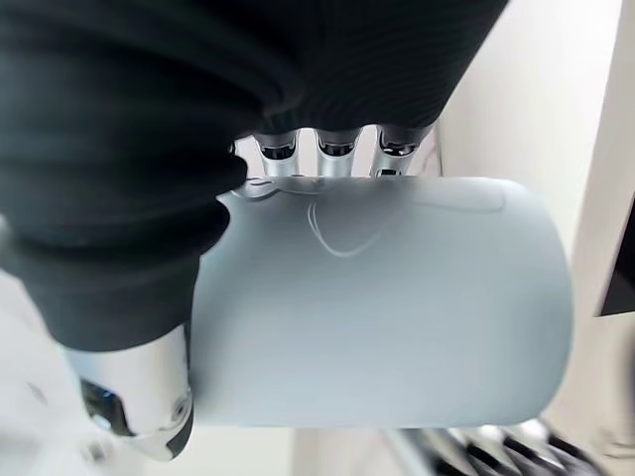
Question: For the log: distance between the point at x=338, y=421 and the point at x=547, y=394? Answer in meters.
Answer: 0.069 m

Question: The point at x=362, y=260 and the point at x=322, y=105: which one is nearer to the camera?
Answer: The point at x=322, y=105

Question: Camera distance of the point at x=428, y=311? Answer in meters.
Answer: 0.092 m

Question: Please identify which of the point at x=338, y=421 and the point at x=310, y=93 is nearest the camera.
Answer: The point at x=310, y=93

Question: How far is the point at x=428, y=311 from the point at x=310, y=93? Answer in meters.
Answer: 0.067 m

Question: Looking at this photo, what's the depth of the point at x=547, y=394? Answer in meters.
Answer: 0.101 m

